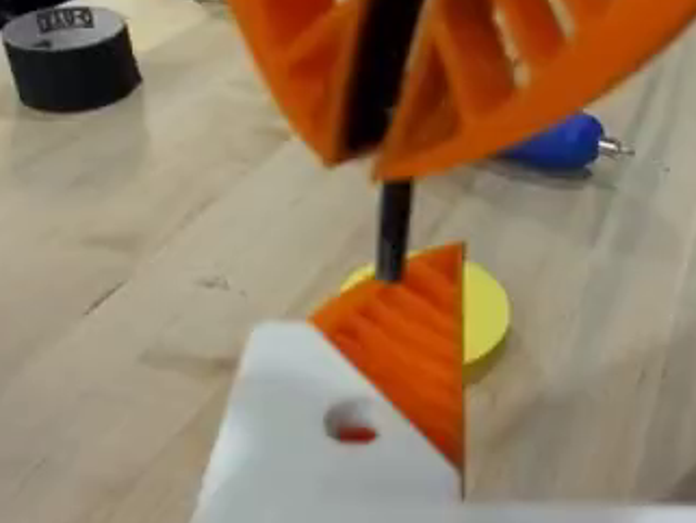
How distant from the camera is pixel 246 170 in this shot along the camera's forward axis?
0.54 m

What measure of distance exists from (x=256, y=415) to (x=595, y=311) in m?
0.34

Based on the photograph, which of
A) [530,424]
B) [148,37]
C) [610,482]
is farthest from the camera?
[148,37]

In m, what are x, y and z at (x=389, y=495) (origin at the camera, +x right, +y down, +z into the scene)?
(0.006, 0.031, 0.106)

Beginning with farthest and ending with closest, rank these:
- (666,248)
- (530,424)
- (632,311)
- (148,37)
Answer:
1. (148,37)
2. (666,248)
3. (632,311)
4. (530,424)

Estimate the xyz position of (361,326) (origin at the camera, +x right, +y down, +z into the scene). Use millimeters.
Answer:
(2, 11, 136)

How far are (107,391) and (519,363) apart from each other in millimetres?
196

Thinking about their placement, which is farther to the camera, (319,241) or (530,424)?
(319,241)

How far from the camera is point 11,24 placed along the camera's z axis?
62.1 cm

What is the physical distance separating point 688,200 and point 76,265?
0.38 meters

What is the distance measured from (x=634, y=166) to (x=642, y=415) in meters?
0.23

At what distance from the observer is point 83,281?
1.485 ft

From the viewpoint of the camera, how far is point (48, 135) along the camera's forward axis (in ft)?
1.90

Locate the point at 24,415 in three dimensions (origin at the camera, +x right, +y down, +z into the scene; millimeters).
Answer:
(-142, 68, 379)

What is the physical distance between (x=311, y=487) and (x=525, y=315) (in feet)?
1.06

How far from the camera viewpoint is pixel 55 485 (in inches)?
13.73

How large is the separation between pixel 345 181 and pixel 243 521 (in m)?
0.43

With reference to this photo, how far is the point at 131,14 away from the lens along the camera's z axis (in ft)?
2.49

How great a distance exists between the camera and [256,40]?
13.3cm

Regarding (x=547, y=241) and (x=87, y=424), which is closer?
(x=87, y=424)

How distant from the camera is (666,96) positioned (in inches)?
24.19

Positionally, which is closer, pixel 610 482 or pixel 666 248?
pixel 610 482

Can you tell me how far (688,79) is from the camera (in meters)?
0.64
